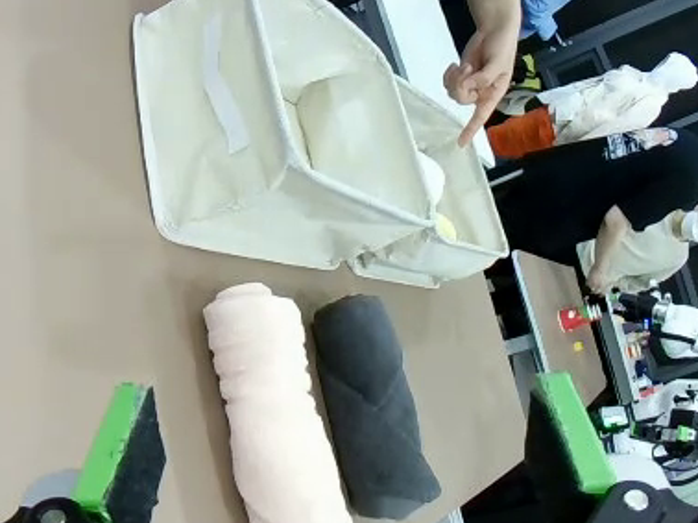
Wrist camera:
Give me the range from the camera to the spot at 357,180. Answer in a sentence. The spot at 357,180 sits about 72.2 centimetres away.
Work out how far the spot at 541,283 is from the camera's viewpoint. Answer in a sentence. That's 232.7 centimetres.
Kindly provide the distance between the spot at 82,485 and the spot at 541,283. Answer in a sentence. The distance is about 234.1 centimetres.
Which one is farther, camera-wise: the spot at 146,23 or the spot at 82,485? Answer in a sentence. The more distant is the spot at 146,23.
The spot at 180,405 and the spot at 654,47: which is further from the camera? Answer in a sentence. I'd go with the spot at 654,47.
What's the distance from my viewpoint to the spot at 349,448? Tell me briefly. Approximately 59.4 centimetres.
Judging from the image, how far is the spot at 146,23 from the spot at 357,180? Tell me briefly. approx 28.5 centimetres
